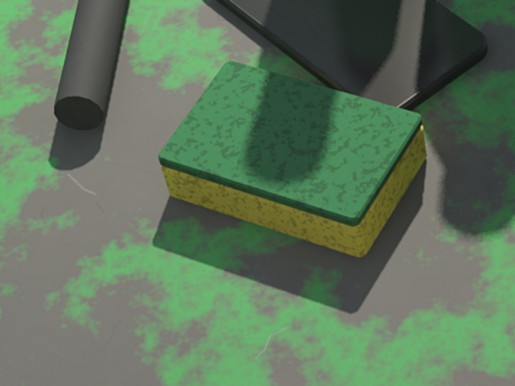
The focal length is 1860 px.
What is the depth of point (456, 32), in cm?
90.5
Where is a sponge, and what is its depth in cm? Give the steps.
Location: (294, 157)
Opposite edges: (184, 118), (405, 191)
Span in pixels = sqrt((405 - 184)^2 + (191 - 118)^2) = 233 px
Real span: about 10.9 cm
Distance from the camera = focal length * real span / span in pixels = 1860 * 10.9 / 233 = 87.0 cm
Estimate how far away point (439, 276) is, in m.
0.82
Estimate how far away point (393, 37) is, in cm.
91.0
